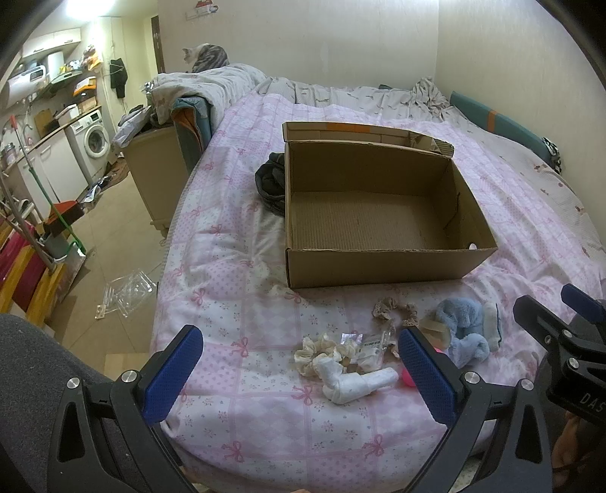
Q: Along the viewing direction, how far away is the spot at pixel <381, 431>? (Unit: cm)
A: Around 16.4 cm.
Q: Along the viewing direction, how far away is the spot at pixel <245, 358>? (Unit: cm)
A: Around 23.3 cm.
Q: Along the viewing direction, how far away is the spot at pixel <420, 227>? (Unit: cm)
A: Around 36.0 cm.
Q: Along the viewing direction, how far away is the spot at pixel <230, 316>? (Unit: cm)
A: Around 26.5 cm.
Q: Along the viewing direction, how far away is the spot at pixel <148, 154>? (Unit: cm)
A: Around 68.8 cm.
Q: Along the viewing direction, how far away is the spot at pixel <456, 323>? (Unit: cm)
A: Around 22.5 cm.
